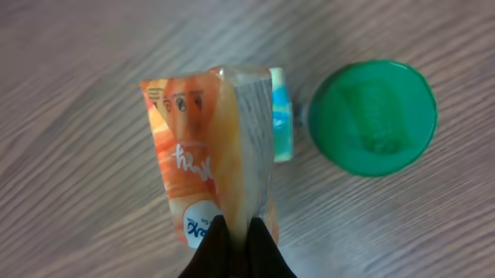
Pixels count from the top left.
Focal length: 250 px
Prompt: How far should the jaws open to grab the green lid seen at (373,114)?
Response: 6.5 cm

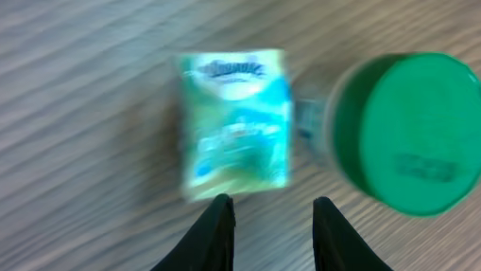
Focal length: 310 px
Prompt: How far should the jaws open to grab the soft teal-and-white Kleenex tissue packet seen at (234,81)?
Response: 5.2 cm

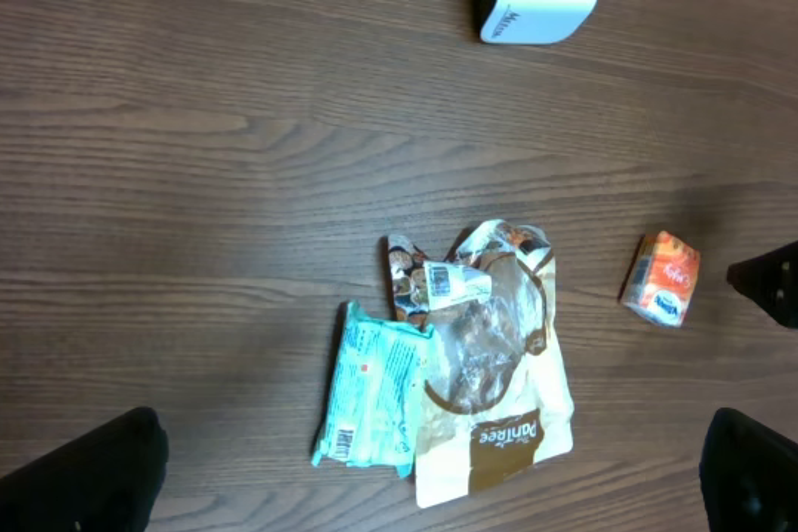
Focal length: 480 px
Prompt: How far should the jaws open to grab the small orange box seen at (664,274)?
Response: 5.8 cm

